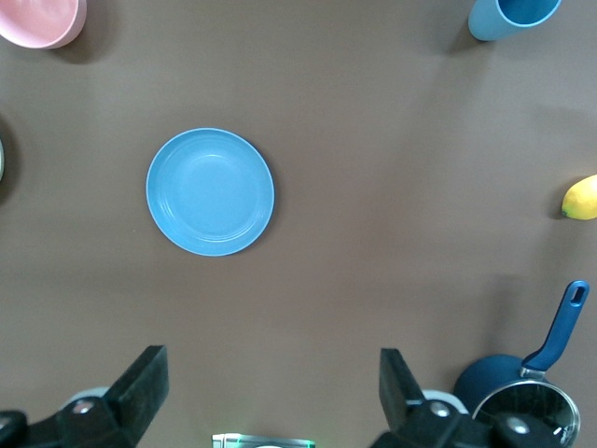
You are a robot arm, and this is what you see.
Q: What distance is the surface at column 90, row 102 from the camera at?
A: about 55.6 cm
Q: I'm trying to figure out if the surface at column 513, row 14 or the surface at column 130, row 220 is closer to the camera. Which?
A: the surface at column 513, row 14
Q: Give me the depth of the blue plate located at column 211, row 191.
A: about 57.8 cm
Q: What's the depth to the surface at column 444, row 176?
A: about 56.9 cm
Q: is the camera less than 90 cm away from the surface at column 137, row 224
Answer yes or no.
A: yes
